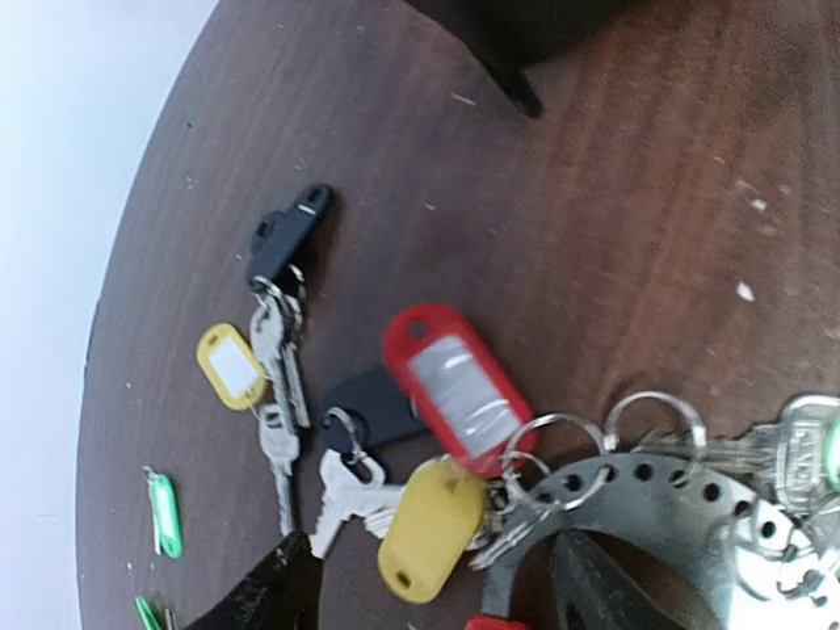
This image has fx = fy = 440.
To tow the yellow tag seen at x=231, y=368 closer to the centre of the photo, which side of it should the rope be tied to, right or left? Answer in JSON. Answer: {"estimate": "right"}
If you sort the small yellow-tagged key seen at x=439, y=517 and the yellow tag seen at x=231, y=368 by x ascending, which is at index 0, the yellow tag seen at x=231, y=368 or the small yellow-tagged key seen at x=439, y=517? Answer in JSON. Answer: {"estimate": "the yellow tag"}
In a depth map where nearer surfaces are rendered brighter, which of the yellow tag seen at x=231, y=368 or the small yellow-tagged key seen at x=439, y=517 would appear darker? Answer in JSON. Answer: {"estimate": "the yellow tag"}
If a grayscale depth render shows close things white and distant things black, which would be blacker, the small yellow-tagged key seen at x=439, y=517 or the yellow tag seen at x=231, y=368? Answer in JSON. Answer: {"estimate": "the yellow tag"}
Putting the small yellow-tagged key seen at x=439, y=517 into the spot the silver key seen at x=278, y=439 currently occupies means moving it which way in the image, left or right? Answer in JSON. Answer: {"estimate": "left"}
